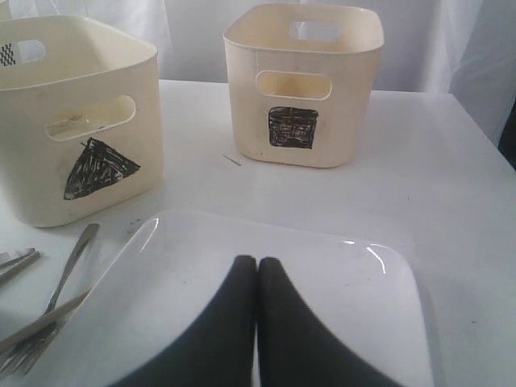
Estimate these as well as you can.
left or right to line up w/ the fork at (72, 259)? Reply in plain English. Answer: Left, I think.
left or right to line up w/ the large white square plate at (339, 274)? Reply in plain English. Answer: Right, I think.
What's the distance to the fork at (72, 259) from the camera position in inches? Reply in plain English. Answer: 15.2 in.
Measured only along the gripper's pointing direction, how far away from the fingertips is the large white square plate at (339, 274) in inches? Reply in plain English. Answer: About 8.4 in.
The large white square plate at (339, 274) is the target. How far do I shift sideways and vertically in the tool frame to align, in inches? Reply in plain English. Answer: Move 3.1 in to the right and 5.6 in down.
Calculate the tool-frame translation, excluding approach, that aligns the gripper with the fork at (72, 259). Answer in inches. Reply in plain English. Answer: To line the gripper up with the fork at (72, 259) in its own frame, it should move 6.9 in to the left and 5.4 in down.
